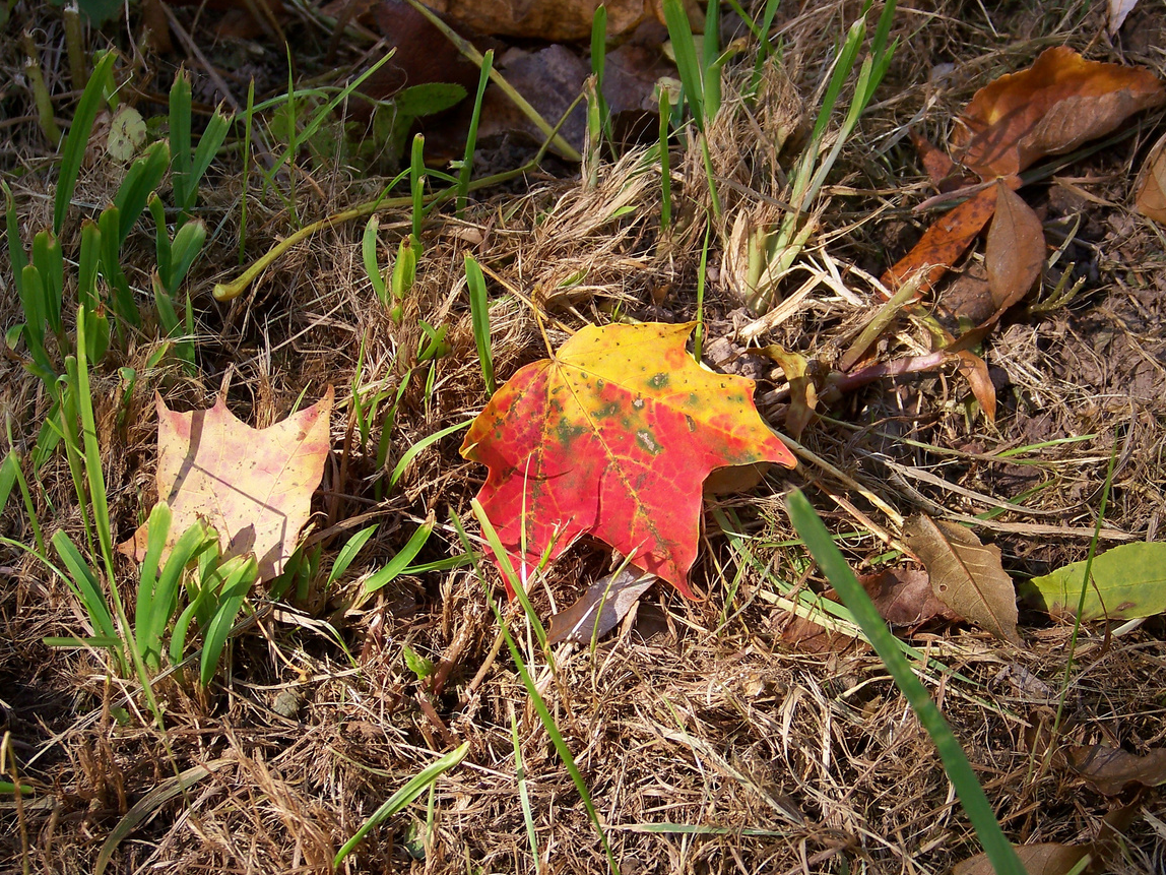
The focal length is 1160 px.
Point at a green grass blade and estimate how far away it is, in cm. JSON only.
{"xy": [79, 136], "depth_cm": 31.2}
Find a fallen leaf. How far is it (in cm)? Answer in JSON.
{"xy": [614, 447], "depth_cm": 31.1}
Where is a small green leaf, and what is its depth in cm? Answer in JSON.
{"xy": [1126, 581], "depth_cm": 31.4}
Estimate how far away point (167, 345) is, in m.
0.33
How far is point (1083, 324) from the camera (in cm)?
36.1
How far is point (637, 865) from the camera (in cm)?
29.3
